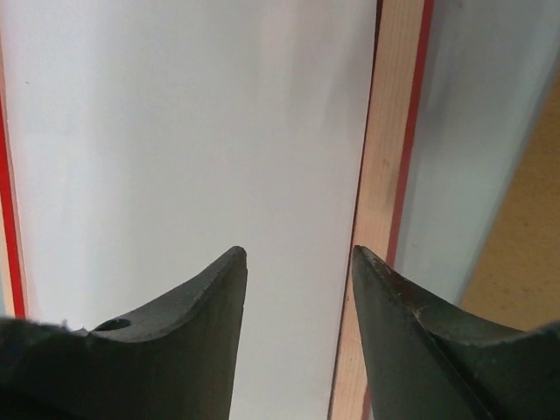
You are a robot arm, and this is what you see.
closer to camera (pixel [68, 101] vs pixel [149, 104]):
pixel [149, 104]
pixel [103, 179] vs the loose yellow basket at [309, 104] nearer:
no loose yellow basket in this image
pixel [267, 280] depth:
9 inches
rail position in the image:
[385, 131]
